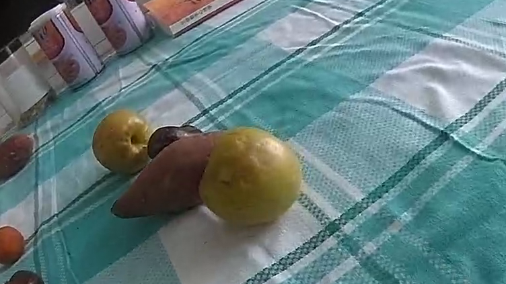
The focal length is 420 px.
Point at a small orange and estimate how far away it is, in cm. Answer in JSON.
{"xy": [5, 246], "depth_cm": 29.6}
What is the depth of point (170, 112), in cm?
36.3
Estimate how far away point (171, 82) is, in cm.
41.4
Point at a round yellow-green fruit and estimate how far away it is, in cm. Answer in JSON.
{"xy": [252, 182], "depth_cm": 19.5}
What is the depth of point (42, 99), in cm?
55.3
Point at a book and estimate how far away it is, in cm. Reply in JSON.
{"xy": [181, 9], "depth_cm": 53.0}
